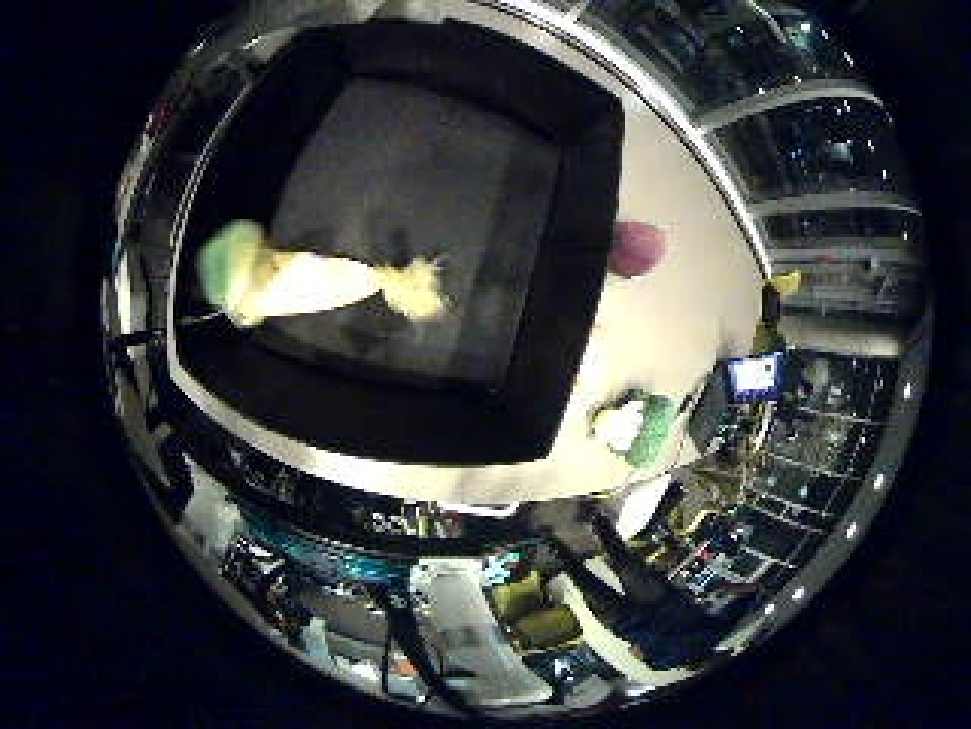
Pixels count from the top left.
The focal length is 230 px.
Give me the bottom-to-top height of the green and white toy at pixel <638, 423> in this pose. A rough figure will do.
approximately 0.08 metres
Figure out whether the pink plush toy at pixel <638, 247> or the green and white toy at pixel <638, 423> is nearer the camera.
the pink plush toy
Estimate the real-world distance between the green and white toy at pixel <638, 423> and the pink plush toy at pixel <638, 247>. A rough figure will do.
approximately 0.31 metres
